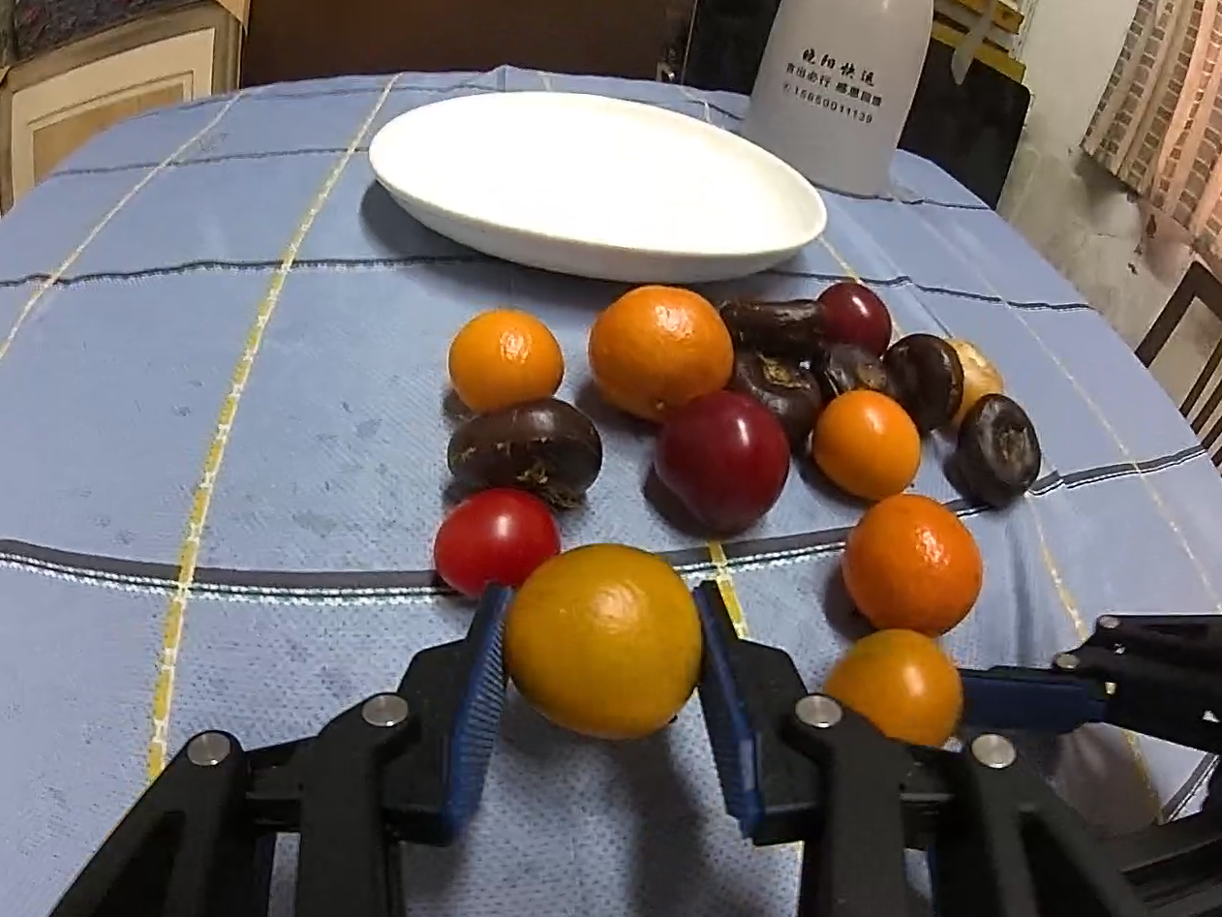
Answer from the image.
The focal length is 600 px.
If the robot kept only the left half of the image, would the frosted white jug still be visible?
Answer: No
If a zoomed-in crop is centered on the frosted white jug and I want it on the yellow-orange citrus instead, which way do I slide the crop, right or left?
Answer: Left
Compared with the frosted white jug, does the yellow-orange citrus have more room between it and the photo's bottom edge?
Answer: No
If the camera focused exactly on the yellow-orange citrus, would the frosted white jug be blurred because it lies in front of the focus or behind the focus?
Answer: Behind the focus
If an ultrasonic sensor beside the lens pinged both, which echo would return last: the yellow-orange citrus or the frosted white jug?
Answer: The frosted white jug
